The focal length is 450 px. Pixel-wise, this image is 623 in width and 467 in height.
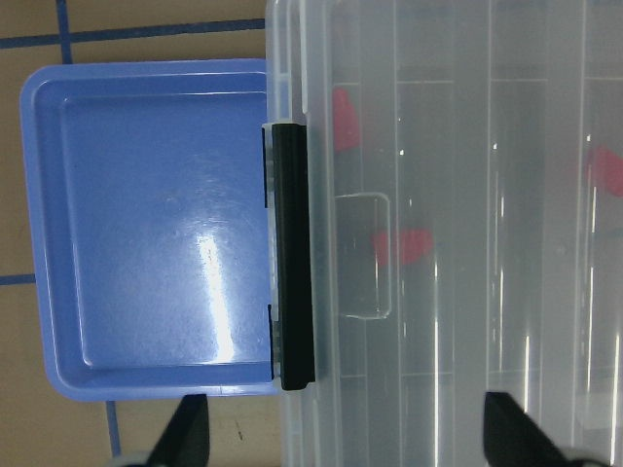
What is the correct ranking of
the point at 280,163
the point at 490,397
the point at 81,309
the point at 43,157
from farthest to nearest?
the point at 81,309 > the point at 43,157 > the point at 280,163 > the point at 490,397

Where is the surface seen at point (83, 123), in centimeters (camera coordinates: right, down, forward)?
(-23.4, -11.1, 45.4)

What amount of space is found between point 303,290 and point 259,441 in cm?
27.3

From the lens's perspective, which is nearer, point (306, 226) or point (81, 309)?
point (306, 226)

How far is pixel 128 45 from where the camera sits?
450 mm

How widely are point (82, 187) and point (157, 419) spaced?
0.260 metres

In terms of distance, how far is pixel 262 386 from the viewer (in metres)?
0.464

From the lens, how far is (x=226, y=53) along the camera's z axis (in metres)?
0.451

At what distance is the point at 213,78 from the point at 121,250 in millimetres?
199

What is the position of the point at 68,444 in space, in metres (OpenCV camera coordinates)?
(-0.270, 0.231, 0.489)

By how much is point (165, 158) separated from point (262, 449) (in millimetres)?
330

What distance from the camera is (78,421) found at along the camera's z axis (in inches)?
19.16

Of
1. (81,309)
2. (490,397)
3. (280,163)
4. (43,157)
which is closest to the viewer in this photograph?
(490,397)

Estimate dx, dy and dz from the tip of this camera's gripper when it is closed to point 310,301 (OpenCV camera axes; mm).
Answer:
(-16, -12, 144)

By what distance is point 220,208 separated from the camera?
1.524 feet

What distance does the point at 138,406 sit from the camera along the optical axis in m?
0.485

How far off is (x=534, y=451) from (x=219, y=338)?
1.320ft

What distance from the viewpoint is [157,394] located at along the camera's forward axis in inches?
18.14

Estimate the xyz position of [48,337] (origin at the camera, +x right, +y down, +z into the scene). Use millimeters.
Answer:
(-269, 105, 452)

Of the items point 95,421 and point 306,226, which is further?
point 95,421

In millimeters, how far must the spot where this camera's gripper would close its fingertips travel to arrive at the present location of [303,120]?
192

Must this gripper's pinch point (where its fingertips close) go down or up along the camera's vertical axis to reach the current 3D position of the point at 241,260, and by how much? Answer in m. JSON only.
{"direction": "up", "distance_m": 0.030}

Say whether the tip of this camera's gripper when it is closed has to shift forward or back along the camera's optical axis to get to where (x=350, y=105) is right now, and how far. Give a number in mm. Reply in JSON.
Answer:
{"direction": "forward", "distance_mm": 148}

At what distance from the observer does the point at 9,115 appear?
454mm

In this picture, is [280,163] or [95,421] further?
[95,421]

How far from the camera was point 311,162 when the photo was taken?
29.8cm

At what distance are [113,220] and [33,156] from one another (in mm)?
94
